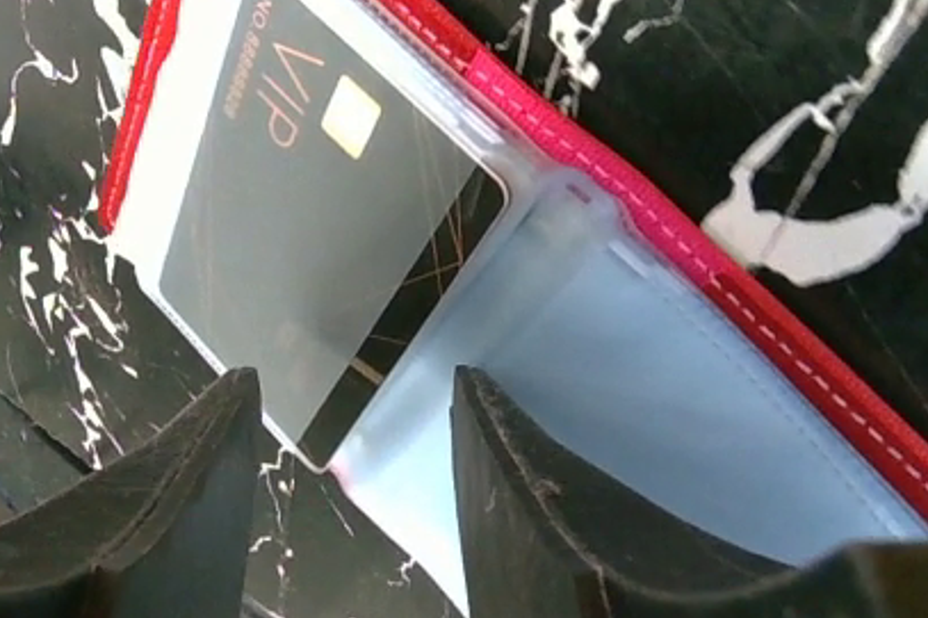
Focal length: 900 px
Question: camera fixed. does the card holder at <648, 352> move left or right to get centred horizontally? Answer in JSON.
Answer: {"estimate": "left"}

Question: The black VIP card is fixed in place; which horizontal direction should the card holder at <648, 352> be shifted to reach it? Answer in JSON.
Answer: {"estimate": "left"}

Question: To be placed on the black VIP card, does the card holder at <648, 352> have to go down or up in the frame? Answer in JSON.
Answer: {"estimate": "up"}

